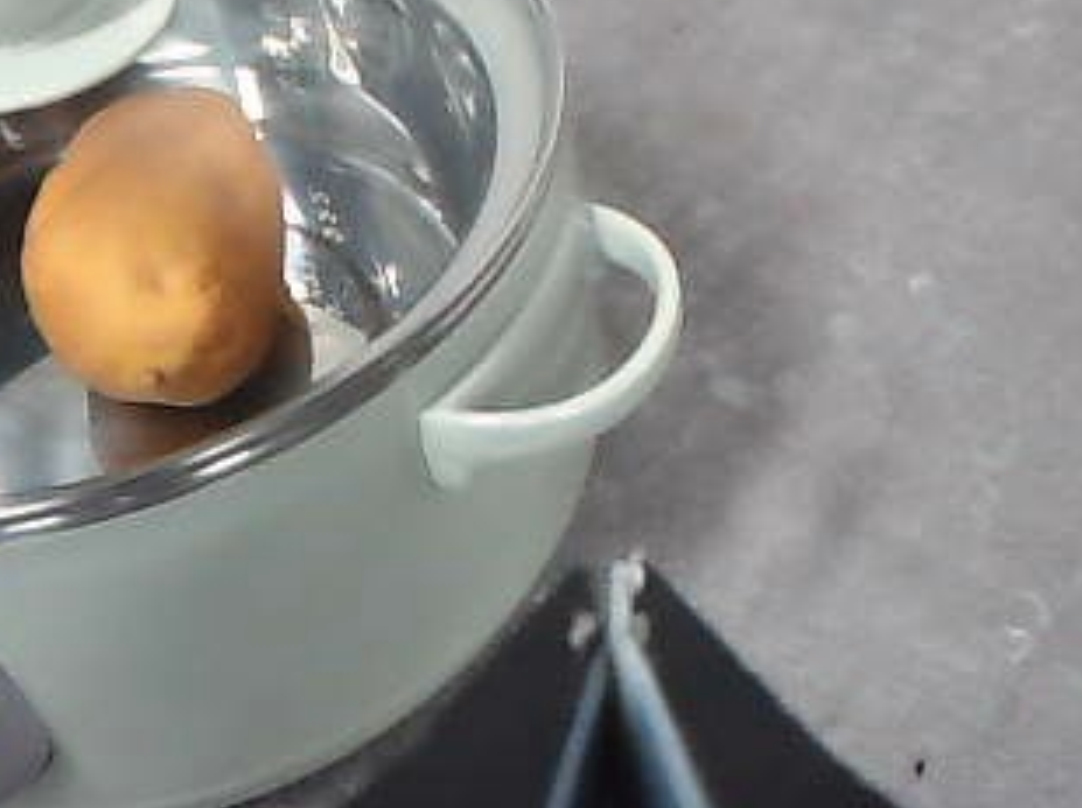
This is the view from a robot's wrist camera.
What's the minimum gripper opening that fits around the potato seen at (x=159, y=243), in cm? Reply in plain English.
Answer: Roughly 6.3 cm.
i need the depth for the potato seen at (x=159, y=243)
(Unit: cm) Reply in plain English.
Answer: Estimated at 38.3 cm.
